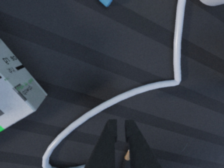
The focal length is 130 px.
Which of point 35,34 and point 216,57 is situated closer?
point 35,34

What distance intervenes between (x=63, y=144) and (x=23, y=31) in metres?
0.118

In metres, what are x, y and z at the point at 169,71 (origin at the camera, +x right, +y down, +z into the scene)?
(0.061, -0.013, 0.142)

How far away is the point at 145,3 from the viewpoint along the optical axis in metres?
0.117

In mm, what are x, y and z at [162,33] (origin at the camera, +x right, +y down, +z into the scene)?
(49, -49, 128)

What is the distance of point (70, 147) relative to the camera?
151 millimetres

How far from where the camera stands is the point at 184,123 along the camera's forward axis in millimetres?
168

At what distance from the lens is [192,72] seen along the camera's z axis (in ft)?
0.482

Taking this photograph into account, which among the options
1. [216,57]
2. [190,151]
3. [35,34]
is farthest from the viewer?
[190,151]

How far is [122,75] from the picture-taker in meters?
0.134

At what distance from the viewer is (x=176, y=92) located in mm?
152

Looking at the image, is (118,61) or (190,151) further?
(190,151)

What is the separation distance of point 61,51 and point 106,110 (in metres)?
0.073

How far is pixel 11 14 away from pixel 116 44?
8.6cm

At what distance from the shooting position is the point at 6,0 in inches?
3.94

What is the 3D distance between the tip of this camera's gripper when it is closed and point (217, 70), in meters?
0.127

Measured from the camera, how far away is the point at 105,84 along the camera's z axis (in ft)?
0.440

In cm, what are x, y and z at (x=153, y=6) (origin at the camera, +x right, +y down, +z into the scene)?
(3.7, -6.9, 11.9)

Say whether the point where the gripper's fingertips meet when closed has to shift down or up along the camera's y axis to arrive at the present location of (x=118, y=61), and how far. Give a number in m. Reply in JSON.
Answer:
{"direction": "up", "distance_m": 0.055}

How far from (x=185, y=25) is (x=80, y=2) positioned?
0.099m

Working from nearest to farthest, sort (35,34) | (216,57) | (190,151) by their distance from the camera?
(35,34) < (216,57) < (190,151)

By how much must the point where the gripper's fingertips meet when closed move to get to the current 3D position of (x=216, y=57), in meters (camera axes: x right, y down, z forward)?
(0.106, -0.061, 0.031)

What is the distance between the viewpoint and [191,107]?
0.162 metres

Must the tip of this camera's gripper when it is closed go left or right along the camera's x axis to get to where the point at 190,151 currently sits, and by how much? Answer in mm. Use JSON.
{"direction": "right", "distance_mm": 103}

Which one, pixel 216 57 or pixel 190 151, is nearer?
pixel 216 57

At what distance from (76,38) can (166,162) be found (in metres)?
0.195

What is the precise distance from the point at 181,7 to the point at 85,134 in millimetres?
157
